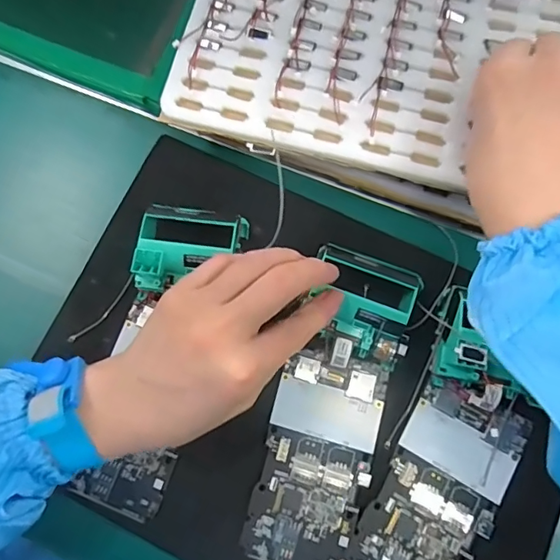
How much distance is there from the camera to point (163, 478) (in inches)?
12.89

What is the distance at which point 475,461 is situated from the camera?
1.087 ft

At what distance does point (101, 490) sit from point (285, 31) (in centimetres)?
32.0

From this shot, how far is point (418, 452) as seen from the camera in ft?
1.089

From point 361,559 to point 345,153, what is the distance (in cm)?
24.8

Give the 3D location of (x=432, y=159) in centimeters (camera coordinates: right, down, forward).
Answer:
(9.4, -7.6, 31.4)

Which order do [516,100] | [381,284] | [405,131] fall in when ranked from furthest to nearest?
[381,284] > [405,131] > [516,100]

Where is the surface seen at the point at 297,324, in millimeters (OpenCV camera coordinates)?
(9, 24, 292)

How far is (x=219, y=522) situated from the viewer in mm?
325

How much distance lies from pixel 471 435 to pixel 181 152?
27.4 centimetres

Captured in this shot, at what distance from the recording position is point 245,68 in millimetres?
320

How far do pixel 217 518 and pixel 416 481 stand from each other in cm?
12.6

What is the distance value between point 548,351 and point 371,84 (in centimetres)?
19.4

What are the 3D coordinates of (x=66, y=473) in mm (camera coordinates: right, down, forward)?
(-116, 104, 274)

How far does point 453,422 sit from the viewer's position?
335mm

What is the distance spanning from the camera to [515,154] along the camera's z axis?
242 millimetres

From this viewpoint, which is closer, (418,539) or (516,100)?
(516,100)

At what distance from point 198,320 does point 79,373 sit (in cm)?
7.6

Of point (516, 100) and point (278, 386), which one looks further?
point (278, 386)

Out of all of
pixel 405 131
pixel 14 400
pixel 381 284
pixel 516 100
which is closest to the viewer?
pixel 516 100

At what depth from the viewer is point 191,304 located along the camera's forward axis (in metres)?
0.268

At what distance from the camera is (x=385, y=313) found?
1.028 ft

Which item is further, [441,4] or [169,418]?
[441,4]
